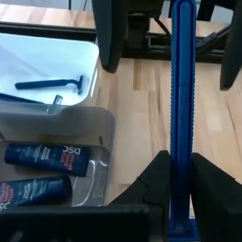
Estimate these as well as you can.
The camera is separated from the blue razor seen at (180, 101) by 9 centimeters.
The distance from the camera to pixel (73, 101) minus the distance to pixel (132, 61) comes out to -7 centimeters.
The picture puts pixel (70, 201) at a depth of 29 centimeters.
